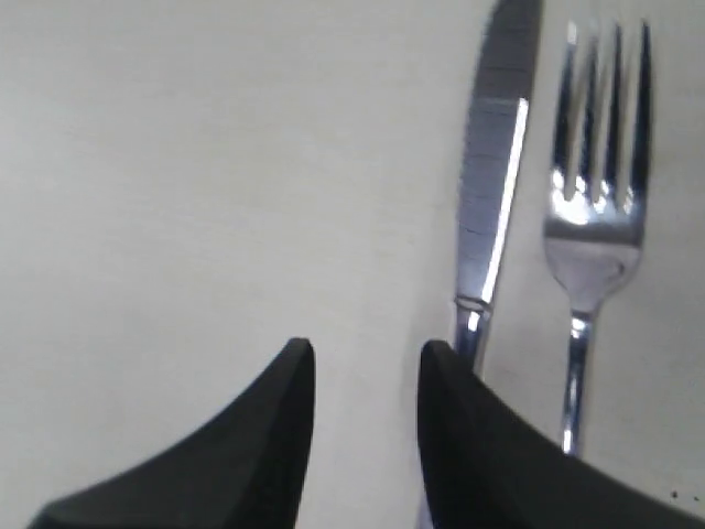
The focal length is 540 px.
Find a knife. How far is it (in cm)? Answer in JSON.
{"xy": [494, 164], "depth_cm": 16.8}
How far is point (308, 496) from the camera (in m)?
0.193
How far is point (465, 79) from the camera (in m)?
0.173
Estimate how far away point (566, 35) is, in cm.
15.9
